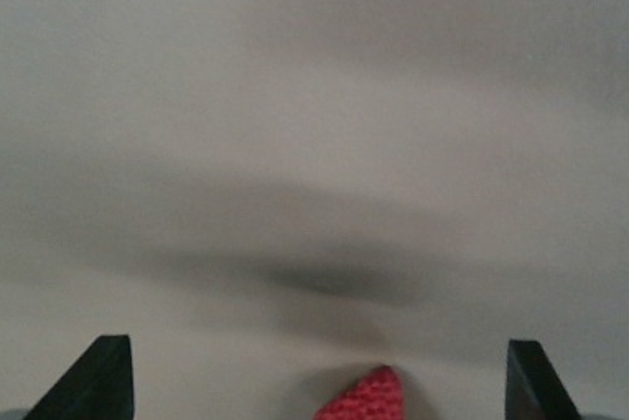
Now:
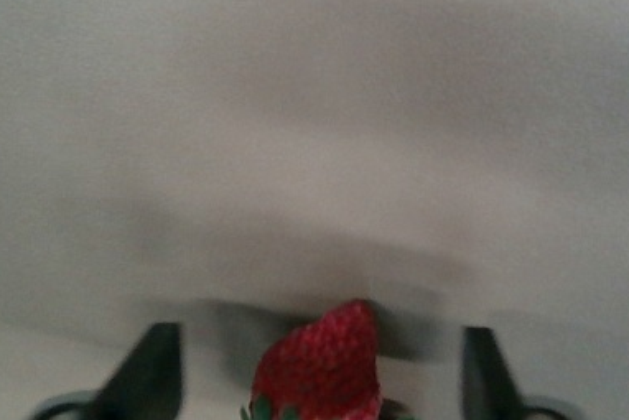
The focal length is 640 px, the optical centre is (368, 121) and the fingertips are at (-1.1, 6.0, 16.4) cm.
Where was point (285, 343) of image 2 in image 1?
[330, 410]
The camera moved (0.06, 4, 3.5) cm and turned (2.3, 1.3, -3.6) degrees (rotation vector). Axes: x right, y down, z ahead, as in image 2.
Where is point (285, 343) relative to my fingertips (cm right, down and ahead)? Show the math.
In image 1: (330, 410)
Lens distortion: small
With the camera's turn undone = (330, 410) rotated by (-2.3, -1.3, 3.6) degrees = (295, 439)
Disparity in y = 439 - 343 = 96 px
Pixels from centre = 439 - 121 = 318 px
Depth = (focal length * move down - pixels from centre * move ahead) / disparity = (640 * 4 - 318 * 3.5) / 96 = (2560 - 1113) / 96 = 1447 / 96 = 15.1 cm
Right of the camera = (x - centre x) * depth / focal length = (285 - 368) * 15.1 / 640 = -2.0 cm
Down from the camera = (y - centre y) * depth / focal length = (343 - 121) * 15.1 / 640 = 5.2 cm
Offset = (right, down, depth) - fingertips = (-2.0, 5.2, 15.1) - (-1.1, 6.0, 16.4) = (-0.9, -0.8, -1.3) cm
Would closing now pinch that exact spot? yes
